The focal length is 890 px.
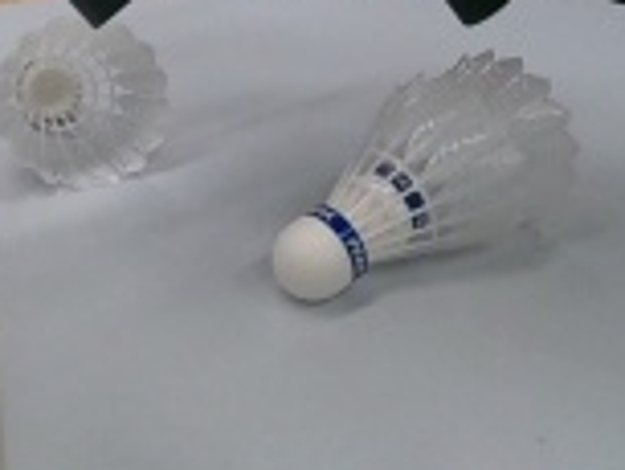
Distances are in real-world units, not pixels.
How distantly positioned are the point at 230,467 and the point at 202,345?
0.155ft

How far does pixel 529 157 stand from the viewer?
29.3 centimetres

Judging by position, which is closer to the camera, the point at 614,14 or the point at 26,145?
the point at 26,145

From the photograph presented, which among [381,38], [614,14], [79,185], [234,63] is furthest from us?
[614,14]

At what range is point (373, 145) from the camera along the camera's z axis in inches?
11.32

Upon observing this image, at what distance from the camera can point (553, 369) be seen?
25.8cm

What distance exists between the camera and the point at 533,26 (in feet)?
1.746

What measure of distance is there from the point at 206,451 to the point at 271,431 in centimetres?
1.8

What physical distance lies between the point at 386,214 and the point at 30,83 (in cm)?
13.3

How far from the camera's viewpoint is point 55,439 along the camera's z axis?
0.220 metres

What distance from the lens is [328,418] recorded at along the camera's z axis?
234mm

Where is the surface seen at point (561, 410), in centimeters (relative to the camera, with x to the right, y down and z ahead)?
(6.6, 4.6, 24.2)

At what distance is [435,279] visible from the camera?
0.961 ft

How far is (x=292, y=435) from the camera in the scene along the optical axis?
228mm

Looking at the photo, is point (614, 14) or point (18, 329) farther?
point (614, 14)

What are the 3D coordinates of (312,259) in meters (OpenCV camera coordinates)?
(0.000, 0.007, 0.267)

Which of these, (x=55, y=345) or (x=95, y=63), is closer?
(x=55, y=345)

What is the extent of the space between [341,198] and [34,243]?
103 millimetres

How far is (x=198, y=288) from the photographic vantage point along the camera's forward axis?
0.279m

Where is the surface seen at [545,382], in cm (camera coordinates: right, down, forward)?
(6.5, 4.1, 25.3)

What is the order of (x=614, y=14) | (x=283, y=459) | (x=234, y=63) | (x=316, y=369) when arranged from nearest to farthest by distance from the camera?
1. (x=283, y=459)
2. (x=316, y=369)
3. (x=234, y=63)
4. (x=614, y=14)

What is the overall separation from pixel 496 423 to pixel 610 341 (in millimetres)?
56

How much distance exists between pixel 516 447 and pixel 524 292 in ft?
0.235
